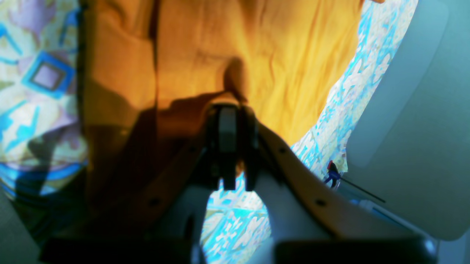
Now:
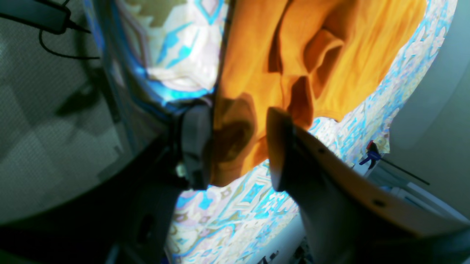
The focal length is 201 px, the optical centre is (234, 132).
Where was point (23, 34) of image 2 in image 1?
out of view
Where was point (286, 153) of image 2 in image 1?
on the gripper
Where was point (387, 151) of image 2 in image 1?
[346, 170]
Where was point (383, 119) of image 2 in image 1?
[338, 141]
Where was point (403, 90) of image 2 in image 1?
[351, 114]
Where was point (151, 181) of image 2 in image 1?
on the gripper
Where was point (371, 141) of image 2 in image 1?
[330, 161]
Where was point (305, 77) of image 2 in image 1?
hidden
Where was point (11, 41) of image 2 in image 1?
out of view
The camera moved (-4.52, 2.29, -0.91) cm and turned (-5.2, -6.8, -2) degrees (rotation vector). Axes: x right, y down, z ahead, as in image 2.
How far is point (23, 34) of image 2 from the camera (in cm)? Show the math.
In image 1: out of view, so can't triangulate
Depth ≈ 55.0 cm
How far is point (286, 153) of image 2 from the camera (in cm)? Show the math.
In image 1: it moves with the camera, so can't triangulate
Depth ≈ 8.6 cm
